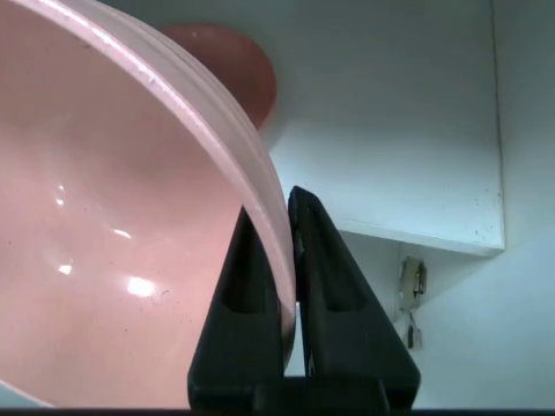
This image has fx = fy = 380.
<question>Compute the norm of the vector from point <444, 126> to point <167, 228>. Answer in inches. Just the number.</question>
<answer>9.0</answer>
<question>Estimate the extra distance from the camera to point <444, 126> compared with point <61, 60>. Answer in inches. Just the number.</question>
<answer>7.0</answer>
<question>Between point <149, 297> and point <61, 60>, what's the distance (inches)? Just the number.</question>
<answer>3.7</answer>
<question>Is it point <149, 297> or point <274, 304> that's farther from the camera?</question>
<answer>point <149, 297></answer>
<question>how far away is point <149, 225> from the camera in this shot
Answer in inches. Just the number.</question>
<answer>5.9</answer>
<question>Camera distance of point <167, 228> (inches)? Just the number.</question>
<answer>5.9</answer>
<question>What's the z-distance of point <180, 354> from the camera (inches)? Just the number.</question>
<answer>5.5</answer>
